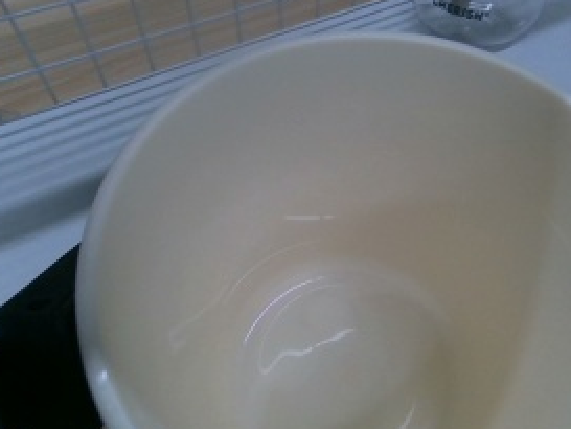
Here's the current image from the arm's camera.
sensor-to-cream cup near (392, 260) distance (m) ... 0.13
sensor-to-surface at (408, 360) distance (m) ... 0.12
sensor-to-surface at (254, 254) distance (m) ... 0.12
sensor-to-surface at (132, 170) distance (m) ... 0.08
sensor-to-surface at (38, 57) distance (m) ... 0.28
